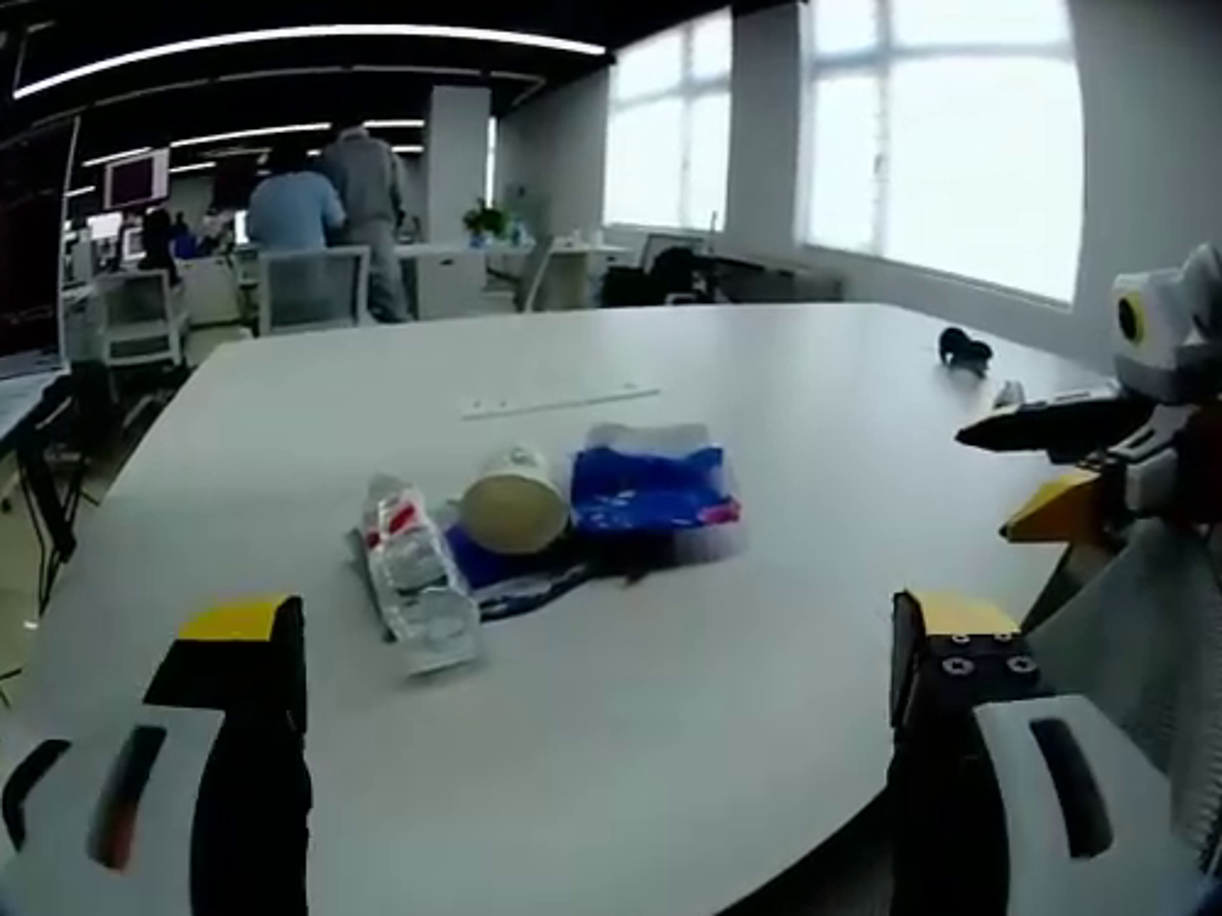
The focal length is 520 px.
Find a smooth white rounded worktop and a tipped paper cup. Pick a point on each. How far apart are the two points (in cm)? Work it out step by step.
Smooth white rounded worktop: at (802, 576), depth ≈ 35.9 cm
Tipped paper cup: at (515, 500), depth ≈ 35.3 cm
Offset in the image plane ≈ 22.7 cm
Depth offset = 35.9 − 35.3 = 0.6 cm
Straight-line distance = √(offset in the image plane² + depth offset²) = √(22.7² + 0.6²) = 22.7 cm
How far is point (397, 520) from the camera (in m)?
0.317
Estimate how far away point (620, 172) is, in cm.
442.1
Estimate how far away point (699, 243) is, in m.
3.371
